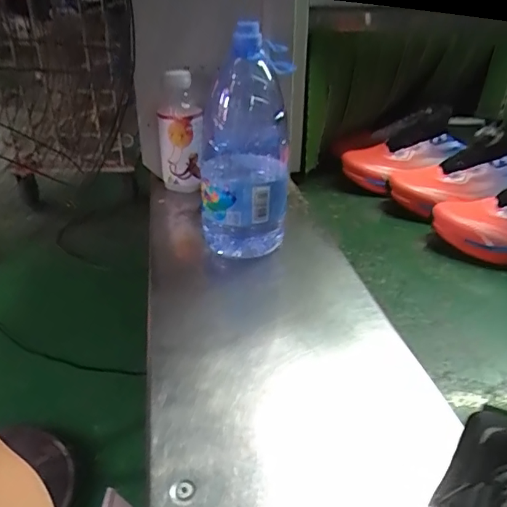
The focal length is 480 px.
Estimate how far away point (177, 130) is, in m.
0.679
